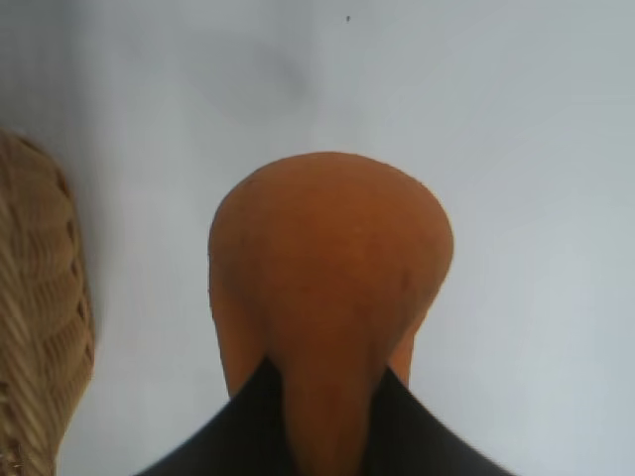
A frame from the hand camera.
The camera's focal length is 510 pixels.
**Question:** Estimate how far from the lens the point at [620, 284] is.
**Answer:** 256 millimeters

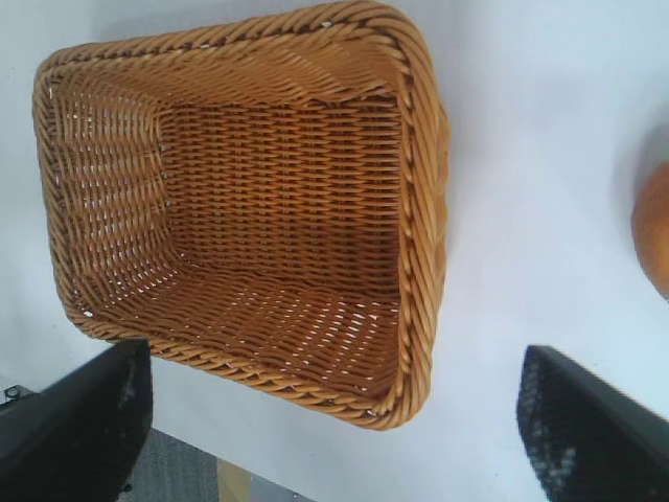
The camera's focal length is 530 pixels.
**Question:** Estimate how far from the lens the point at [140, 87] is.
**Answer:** 370 millimeters

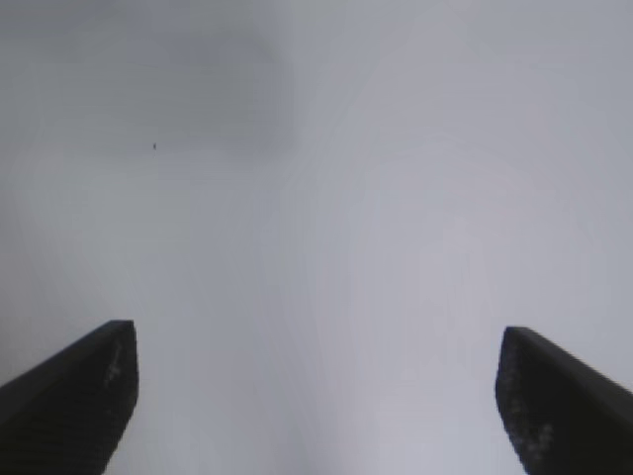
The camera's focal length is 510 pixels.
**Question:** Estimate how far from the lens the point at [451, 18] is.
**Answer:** 271 millimeters

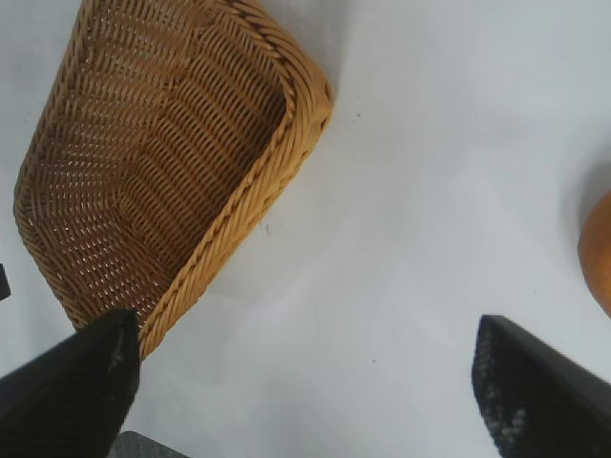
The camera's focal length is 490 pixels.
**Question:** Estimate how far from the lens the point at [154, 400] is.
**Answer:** 469 millimeters

